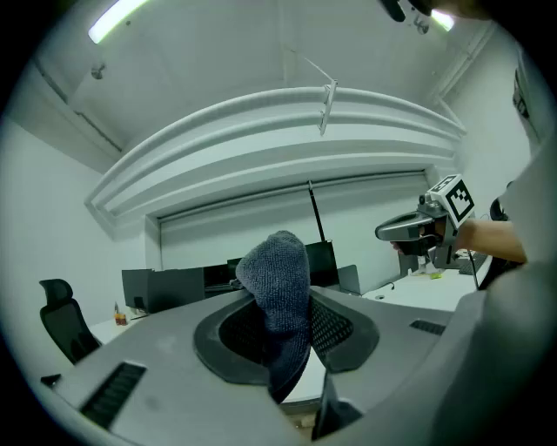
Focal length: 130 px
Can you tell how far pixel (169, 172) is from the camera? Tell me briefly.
It's 38.5 in away.
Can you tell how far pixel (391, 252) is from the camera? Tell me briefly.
It's 41.5 in away.
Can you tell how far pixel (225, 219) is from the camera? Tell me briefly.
It's 47.3 in away.
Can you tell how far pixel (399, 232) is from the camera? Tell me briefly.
It's 7.3 in away.
